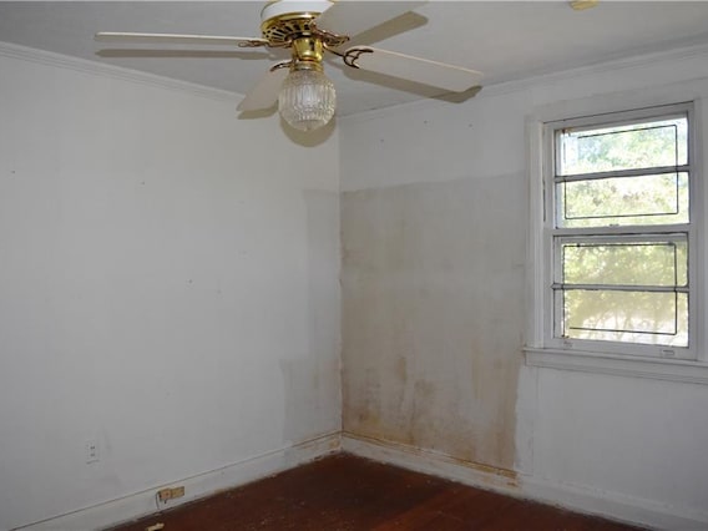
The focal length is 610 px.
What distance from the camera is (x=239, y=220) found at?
12.9 ft

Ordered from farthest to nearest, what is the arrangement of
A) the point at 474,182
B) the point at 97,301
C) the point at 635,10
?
the point at 474,182 → the point at 97,301 → the point at 635,10

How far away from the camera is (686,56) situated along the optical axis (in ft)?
10.1

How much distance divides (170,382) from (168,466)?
495 mm

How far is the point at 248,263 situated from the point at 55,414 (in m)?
1.46

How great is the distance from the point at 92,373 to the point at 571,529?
105 inches

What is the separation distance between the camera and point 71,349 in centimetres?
313

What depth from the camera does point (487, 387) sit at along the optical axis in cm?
382

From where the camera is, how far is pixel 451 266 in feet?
13.1

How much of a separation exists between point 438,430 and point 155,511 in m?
1.83

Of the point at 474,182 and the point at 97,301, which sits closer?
the point at 97,301

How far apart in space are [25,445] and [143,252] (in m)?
1.15

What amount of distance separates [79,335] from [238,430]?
125 centimetres

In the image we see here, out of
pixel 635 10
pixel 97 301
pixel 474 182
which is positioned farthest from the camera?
pixel 474 182

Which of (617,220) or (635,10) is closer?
(635,10)

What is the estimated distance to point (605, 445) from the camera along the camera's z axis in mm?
3381

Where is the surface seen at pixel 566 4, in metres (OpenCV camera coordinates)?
(0.89, -1.09, 2.55)

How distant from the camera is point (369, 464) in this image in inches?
169

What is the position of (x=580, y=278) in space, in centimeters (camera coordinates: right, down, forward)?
(130, 8, 351)

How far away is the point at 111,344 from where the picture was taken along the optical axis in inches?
129

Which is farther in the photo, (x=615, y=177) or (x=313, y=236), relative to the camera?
(x=313, y=236)

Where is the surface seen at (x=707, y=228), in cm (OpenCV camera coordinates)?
(176, -18, 305)

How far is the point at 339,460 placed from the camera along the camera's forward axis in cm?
438
